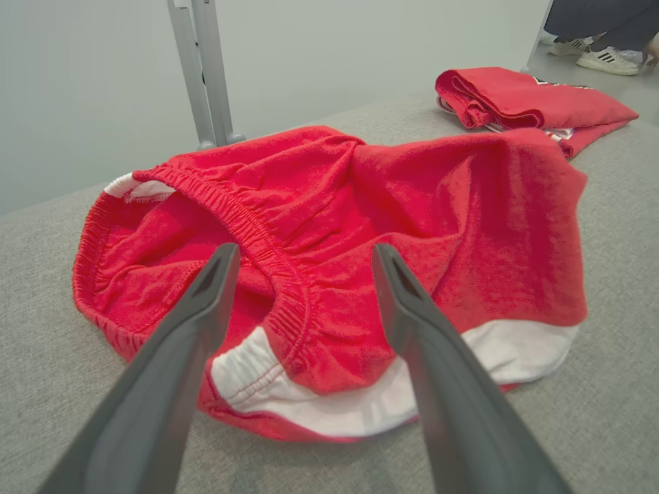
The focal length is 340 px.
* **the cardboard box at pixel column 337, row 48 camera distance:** Not found.
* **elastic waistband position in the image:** column 263, row 227
